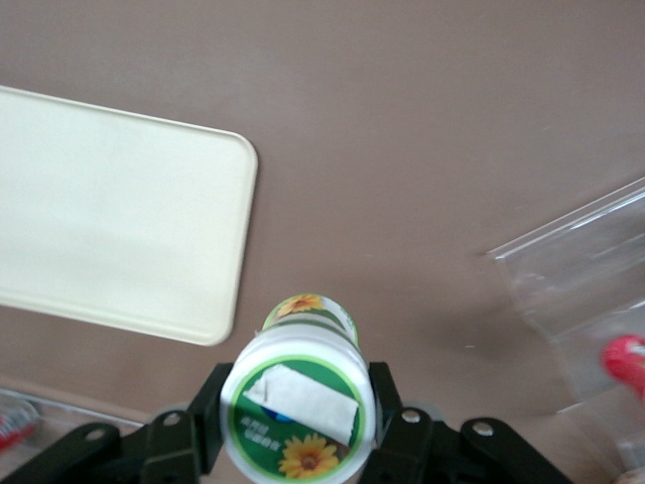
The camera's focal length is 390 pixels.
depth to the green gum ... 12.9 centimetres
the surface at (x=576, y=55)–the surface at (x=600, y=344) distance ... 35.0 centimetres
